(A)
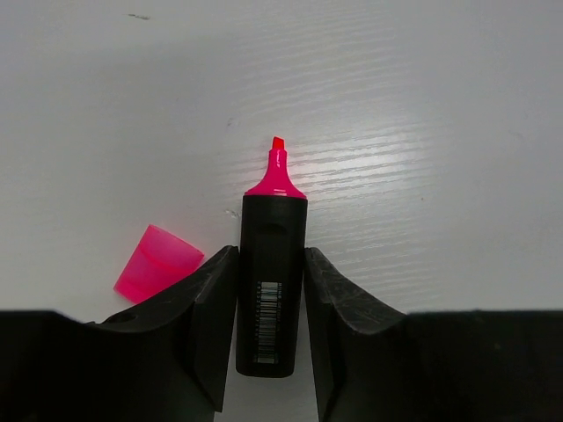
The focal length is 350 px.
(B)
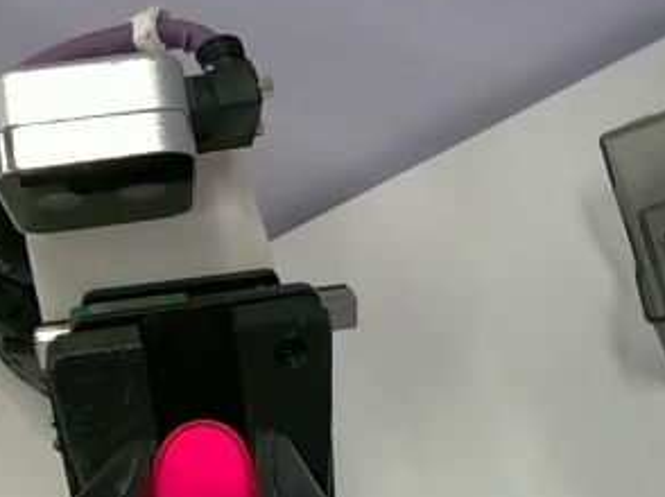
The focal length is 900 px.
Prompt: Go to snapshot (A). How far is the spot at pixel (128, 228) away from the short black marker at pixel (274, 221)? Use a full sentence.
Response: The Euclidean distance from the spot at pixel (128, 228) to the short black marker at pixel (274, 221) measures 6.6 cm.

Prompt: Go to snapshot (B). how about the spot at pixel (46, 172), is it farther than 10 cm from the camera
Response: yes

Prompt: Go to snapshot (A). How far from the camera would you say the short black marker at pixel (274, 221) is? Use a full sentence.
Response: The short black marker at pixel (274, 221) is at a depth of 13.1 cm.

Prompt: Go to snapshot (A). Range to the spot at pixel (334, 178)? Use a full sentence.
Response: The distance between the camera and the spot at pixel (334, 178) comes out to 15.3 cm.

